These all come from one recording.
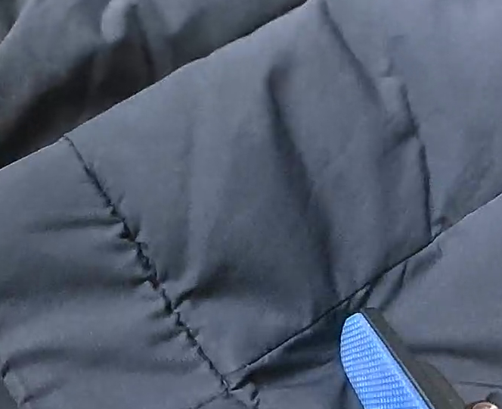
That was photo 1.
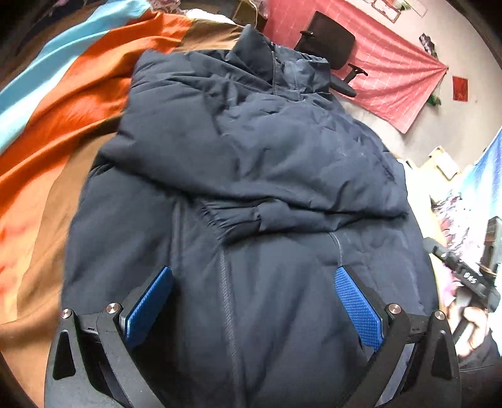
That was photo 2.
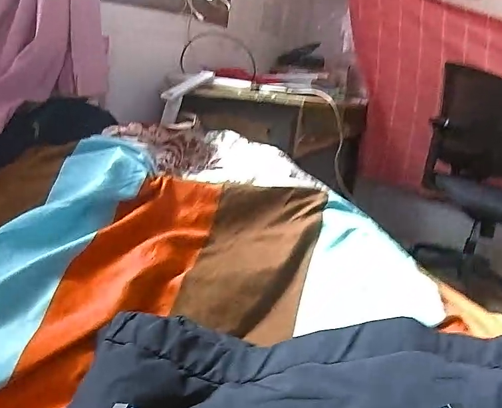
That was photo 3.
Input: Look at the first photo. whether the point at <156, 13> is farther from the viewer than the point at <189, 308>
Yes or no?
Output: Yes
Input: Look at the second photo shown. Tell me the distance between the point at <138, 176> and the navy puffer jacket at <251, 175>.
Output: Just about 3.8 in.
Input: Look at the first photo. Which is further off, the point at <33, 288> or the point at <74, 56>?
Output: The point at <74, 56>, by depth.
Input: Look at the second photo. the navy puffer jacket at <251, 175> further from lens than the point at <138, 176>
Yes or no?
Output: Yes
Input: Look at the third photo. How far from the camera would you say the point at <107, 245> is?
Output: That's 19.2 in.
